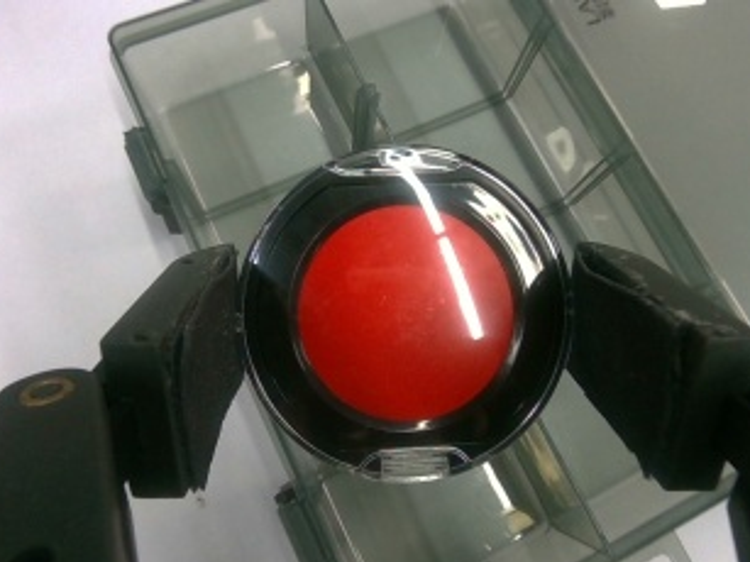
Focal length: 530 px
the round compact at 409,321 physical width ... 5.5cm.
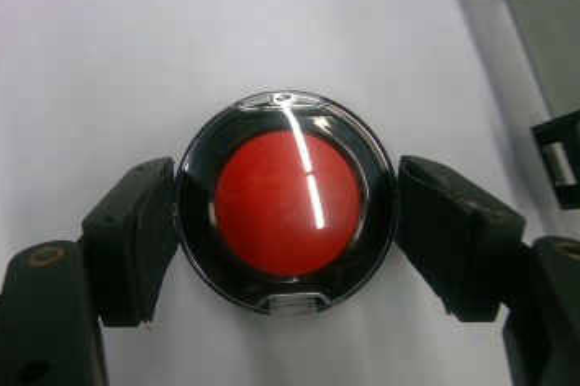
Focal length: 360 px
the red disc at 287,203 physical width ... 3.5cm.
